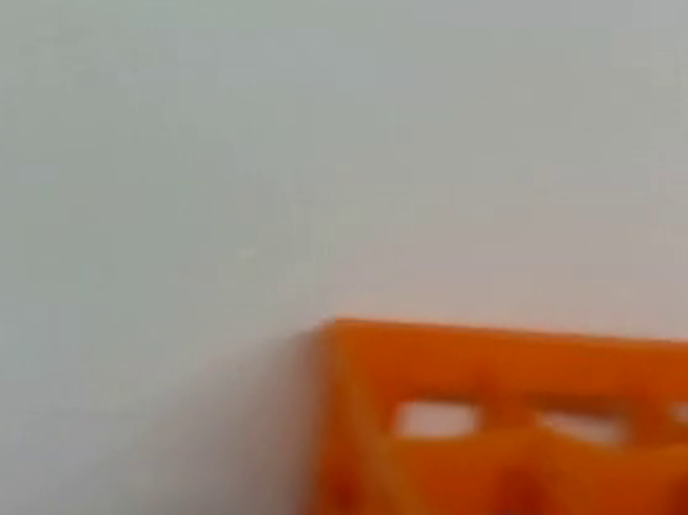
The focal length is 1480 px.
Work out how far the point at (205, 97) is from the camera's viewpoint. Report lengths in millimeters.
I'd estimate 523 millimeters.
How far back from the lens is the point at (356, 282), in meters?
Close to 0.574 meters.
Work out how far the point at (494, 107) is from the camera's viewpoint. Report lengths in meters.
Somewhere near 0.562 meters.
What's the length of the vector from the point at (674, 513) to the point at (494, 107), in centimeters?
About 18.0 centimeters, straight-line.
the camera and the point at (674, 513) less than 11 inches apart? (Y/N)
N
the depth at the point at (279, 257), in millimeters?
Estimated at 558 millimeters.
